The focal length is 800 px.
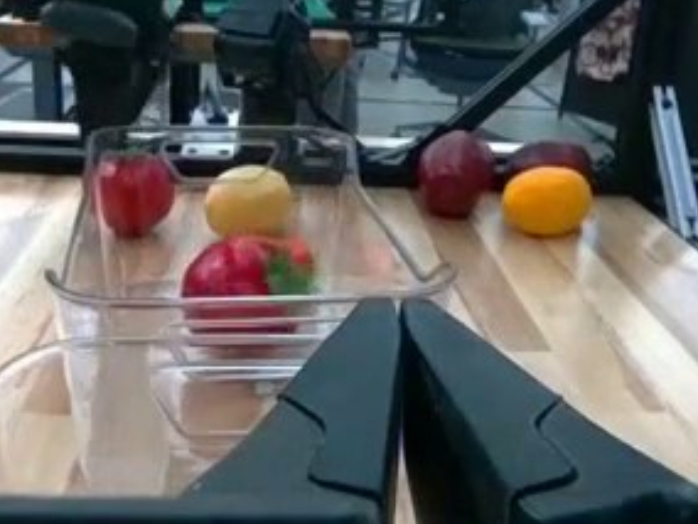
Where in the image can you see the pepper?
[237, 284]

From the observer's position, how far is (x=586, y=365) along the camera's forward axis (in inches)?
19.12

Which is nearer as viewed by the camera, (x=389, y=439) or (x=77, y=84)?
(x=389, y=439)

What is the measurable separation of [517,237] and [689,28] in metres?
0.282

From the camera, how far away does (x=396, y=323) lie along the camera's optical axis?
0.095 m

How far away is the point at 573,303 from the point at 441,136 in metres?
0.255

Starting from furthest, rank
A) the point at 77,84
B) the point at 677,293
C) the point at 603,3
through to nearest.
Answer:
the point at 603,3
the point at 677,293
the point at 77,84

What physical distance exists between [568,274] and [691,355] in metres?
0.120

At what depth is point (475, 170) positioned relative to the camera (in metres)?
0.696

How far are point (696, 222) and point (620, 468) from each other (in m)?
0.706

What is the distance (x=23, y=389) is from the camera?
42.4 cm

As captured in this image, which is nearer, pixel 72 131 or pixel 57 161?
pixel 57 161

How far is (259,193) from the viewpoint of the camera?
0.553m

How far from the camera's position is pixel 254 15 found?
2.259ft

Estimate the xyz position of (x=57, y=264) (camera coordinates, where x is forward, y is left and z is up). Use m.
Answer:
(0.564, 0.208, -0.001)

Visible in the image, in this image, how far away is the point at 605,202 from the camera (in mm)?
760

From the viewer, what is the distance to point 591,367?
486 mm

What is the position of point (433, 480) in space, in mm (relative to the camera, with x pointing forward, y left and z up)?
(86, -9, -23)
